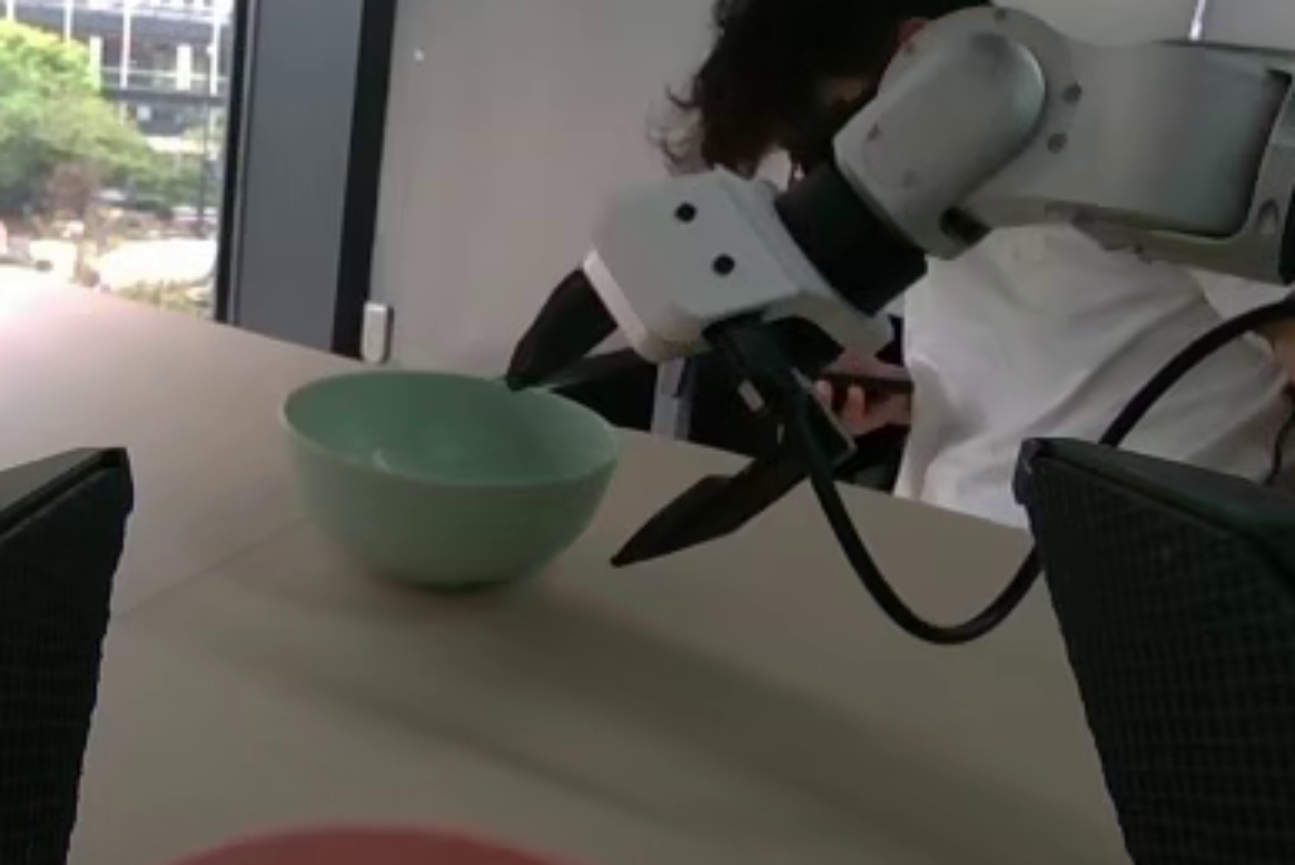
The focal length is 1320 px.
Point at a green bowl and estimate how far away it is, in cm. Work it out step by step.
Location: (498, 499)
Opposite edges: (298, 479), (609, 479)
Size in pixels = 609 − 298 = 311 px
Physical size ≈ 11.3 cm
Depth = focal length × physical size / size in pixels = 1320 × 11.3 / 311 = 48.0 cm
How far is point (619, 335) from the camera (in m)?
0.381
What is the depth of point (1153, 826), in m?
0.083
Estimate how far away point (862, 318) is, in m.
0.362
